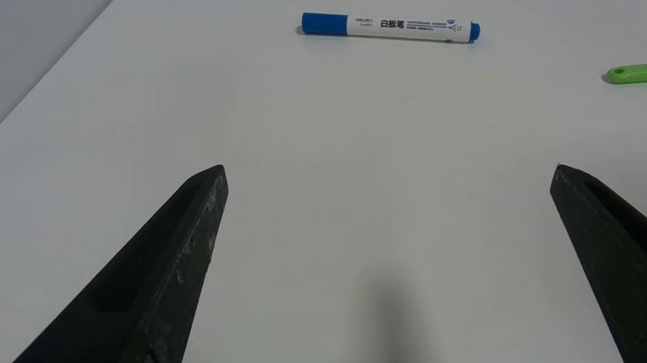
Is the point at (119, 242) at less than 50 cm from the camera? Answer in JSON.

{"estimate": true}

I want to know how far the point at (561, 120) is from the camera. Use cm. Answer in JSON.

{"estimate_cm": 33.7}

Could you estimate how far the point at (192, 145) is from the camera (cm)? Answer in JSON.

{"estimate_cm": 35.1}

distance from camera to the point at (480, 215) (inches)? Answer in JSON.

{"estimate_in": 11.2}

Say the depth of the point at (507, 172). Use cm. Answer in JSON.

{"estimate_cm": 30.7}

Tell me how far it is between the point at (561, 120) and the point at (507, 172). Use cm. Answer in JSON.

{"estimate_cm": 7.6}

